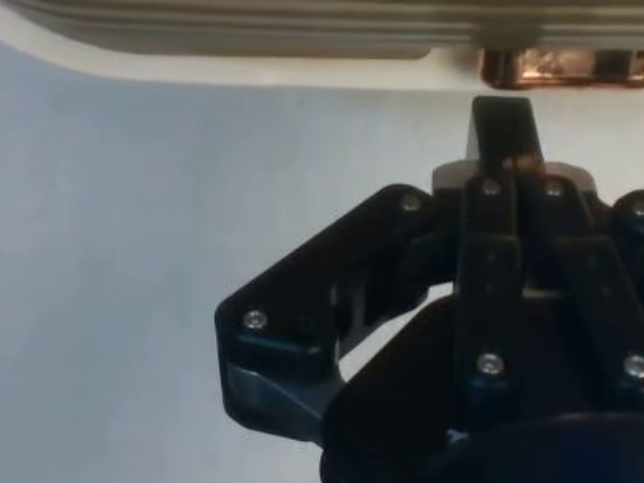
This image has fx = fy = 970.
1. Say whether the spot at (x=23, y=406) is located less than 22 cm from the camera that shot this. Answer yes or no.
no
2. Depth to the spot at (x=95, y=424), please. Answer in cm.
46.9
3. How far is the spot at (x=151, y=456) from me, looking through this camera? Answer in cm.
47.3
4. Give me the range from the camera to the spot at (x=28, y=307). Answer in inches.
17.7
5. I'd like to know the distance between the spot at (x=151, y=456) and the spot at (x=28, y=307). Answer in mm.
93
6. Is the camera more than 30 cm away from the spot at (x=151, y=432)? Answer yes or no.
yes
